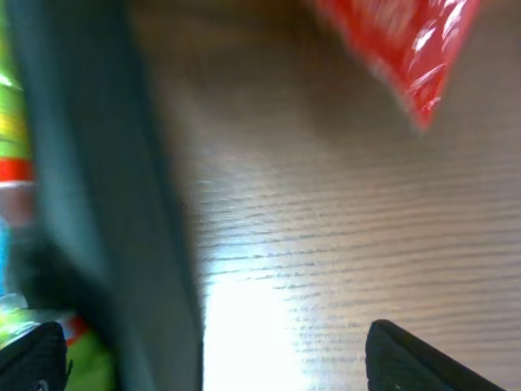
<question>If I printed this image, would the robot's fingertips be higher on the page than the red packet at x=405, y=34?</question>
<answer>No.</answer>
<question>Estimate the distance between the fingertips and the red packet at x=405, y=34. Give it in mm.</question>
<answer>98 millimeters.</answer>
